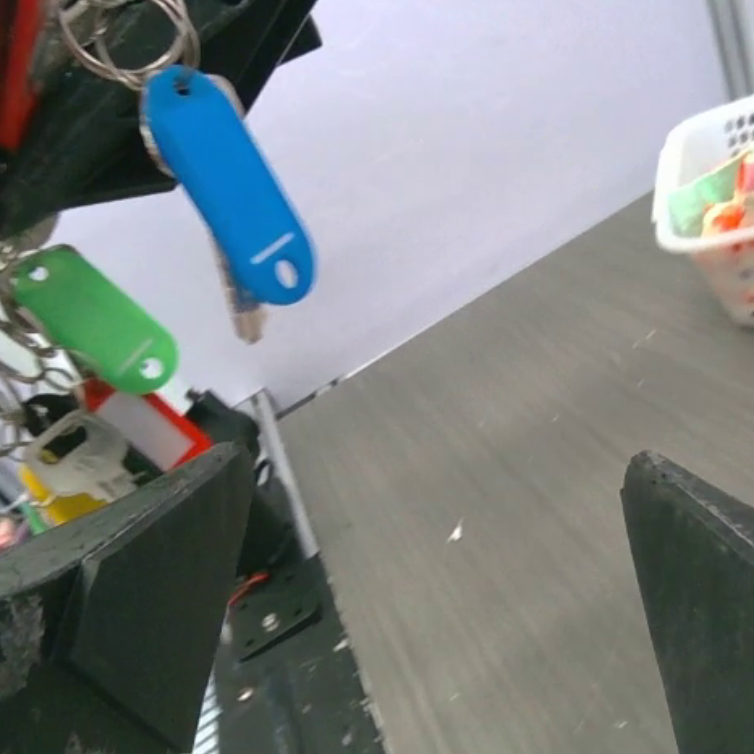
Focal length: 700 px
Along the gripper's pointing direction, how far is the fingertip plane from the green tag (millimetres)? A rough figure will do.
Along the gripper's pointing direction, the green tag lies ahead of the fingertips by 40mm.
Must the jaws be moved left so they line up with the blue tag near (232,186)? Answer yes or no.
Yes.
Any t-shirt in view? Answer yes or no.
No.
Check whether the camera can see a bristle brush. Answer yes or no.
No.
